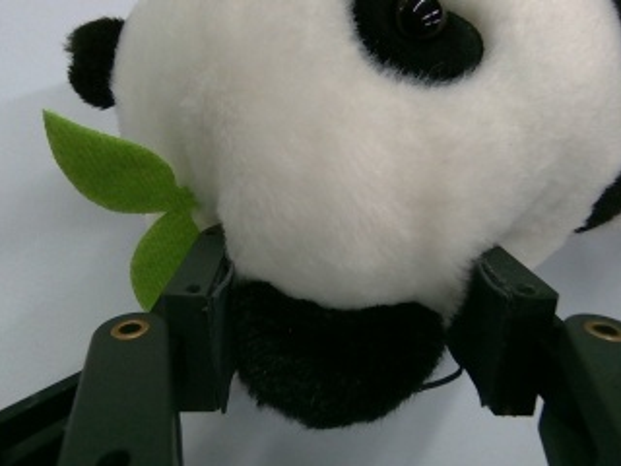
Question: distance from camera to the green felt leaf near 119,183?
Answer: Its depth is about 9.3 cm.

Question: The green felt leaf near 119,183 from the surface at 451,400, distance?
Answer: I'd say 14.8 cm.

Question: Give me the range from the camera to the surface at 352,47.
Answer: It's roughly 9.5 cm from the lens.

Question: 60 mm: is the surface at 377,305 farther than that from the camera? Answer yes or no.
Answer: yes

